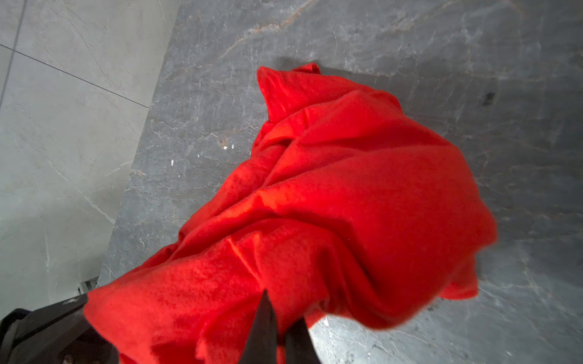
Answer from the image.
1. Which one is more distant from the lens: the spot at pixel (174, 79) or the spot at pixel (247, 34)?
the spot at pixel (174, 79)
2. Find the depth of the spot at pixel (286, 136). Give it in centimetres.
16.9 cm
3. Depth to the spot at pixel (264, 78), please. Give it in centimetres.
21.2 cm
